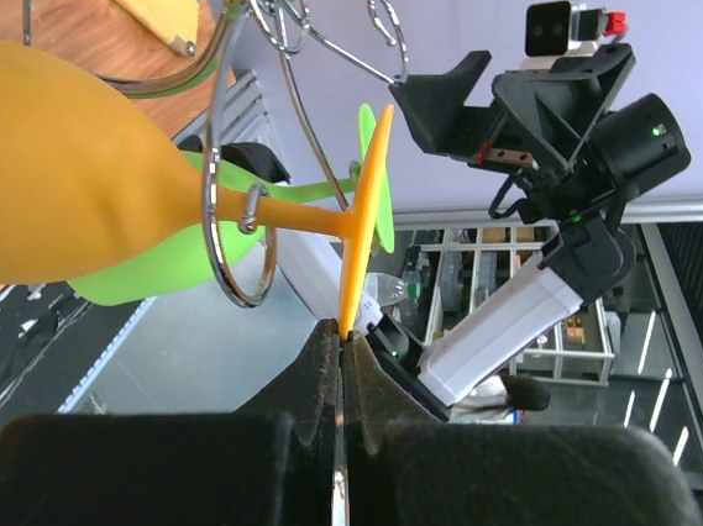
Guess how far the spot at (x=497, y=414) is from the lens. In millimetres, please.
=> 539 millimeters.
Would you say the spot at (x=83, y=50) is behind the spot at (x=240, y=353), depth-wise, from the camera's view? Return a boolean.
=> False
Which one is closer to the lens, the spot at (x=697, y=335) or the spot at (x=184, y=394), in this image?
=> The spot at (x=184, y=394).
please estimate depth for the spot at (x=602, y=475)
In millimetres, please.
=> 32 millimeters.
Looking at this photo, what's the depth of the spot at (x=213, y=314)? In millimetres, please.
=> 680 millimeters.
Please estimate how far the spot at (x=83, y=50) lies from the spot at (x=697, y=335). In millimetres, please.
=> 4952 millimeters.
